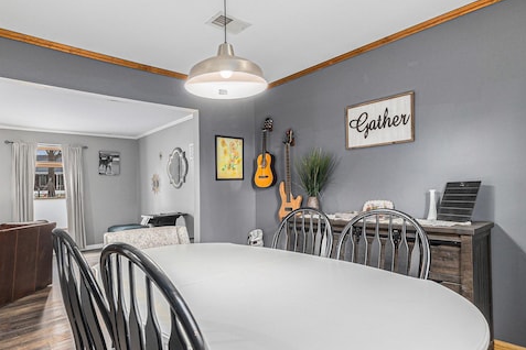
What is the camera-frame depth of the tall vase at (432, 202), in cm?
244.3
